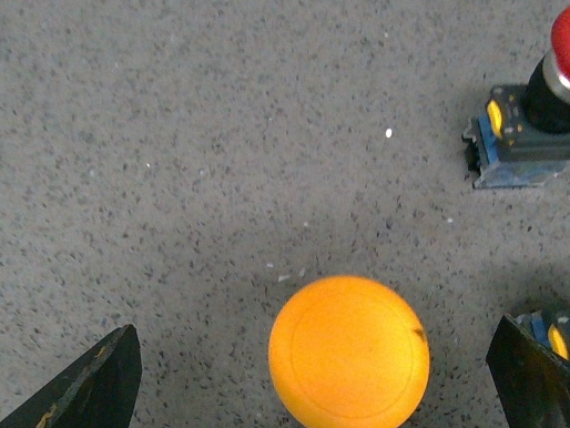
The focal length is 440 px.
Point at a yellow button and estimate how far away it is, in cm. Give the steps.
Pixel: (348, 346)
Opposite edges: (270, 358), (428, 358)
Apparent span = 428 - 270 = 158 px
Physical span ≈ 3.6 cm
Distance = focal length * physical span / apparent span = 440 * 3.6 / 158 = 10.0 cm
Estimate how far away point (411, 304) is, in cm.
18.0
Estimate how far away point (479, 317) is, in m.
0.178
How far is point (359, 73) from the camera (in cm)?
22.2
